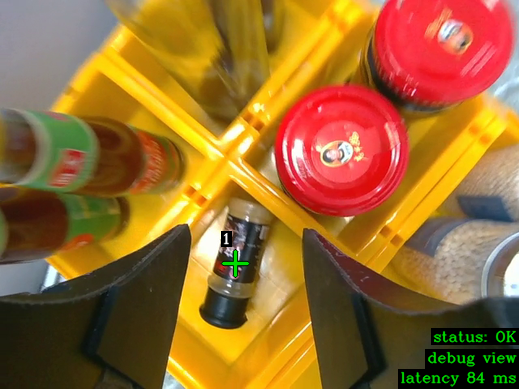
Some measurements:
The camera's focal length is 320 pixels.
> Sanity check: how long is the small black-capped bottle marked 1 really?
10.3 centimeters
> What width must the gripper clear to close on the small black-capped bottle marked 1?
3.7 centimeters
